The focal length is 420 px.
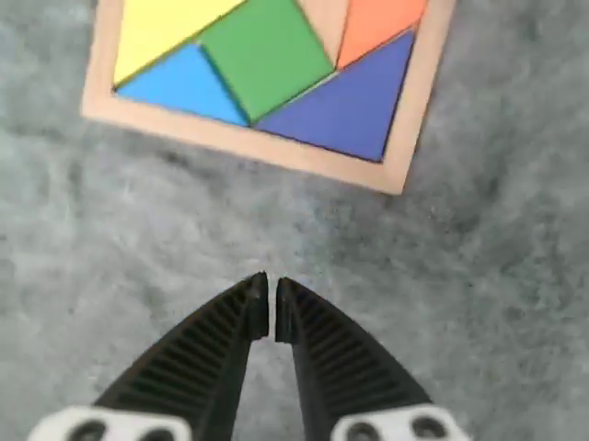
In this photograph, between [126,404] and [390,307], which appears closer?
[126,404]

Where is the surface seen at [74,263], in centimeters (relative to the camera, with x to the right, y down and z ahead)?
(-8.5, 1.9, 16.5)

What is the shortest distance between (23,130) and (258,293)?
4.56 inches

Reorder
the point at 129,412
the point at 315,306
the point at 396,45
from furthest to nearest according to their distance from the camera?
the point at 396,45, the point at 315,306, the point at 129,412

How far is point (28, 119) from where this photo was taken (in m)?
0.159

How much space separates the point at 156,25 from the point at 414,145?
10.1 centimetres

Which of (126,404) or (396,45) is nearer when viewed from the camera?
(126,404)

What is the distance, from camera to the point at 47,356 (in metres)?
0.170

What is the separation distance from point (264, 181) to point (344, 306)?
0.059 metres

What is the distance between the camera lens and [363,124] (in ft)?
0.501

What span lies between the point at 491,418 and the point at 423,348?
42 millimetres

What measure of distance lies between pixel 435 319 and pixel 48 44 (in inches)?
7.14

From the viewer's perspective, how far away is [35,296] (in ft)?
0.548

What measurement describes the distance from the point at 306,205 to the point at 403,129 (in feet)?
0.149

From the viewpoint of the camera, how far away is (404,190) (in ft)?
0.528

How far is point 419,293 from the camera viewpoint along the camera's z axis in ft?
0.545

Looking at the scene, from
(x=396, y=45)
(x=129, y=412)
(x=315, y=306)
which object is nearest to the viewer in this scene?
(x=129, y=412)

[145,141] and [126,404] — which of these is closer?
[126,404]

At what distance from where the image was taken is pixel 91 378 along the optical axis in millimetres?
171

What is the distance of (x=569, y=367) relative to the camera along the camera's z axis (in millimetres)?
170

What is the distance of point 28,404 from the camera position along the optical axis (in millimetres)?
173

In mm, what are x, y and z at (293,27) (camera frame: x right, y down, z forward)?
(1, -66, 146)

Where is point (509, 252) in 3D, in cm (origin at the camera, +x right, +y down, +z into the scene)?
(8.6, 1.4, 16.4)
